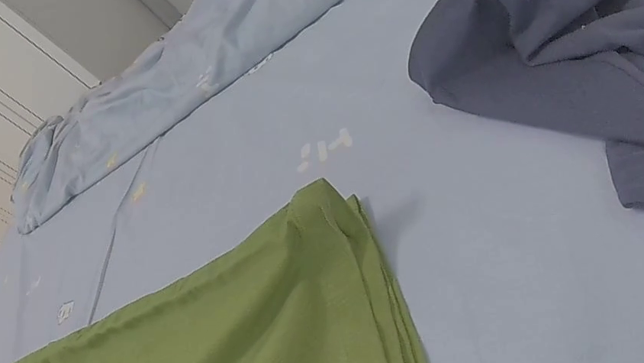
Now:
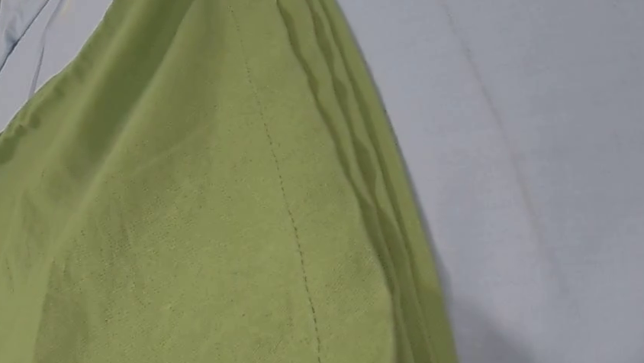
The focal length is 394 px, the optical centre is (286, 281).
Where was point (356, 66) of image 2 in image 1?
out of view
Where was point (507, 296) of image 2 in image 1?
out of view
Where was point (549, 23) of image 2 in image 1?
out of view
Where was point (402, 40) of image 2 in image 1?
out of view
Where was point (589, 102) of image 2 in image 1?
out of view
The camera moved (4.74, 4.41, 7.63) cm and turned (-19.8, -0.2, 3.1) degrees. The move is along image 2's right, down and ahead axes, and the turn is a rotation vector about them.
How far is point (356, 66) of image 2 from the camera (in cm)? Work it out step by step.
In image 1: out of view, so can't triangulate
Depth by eye ≈ 10.5 cm
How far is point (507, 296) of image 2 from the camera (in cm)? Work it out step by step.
In image 1: out of view, so can't triangulate
Depth by eye ≈ 7.7 cm
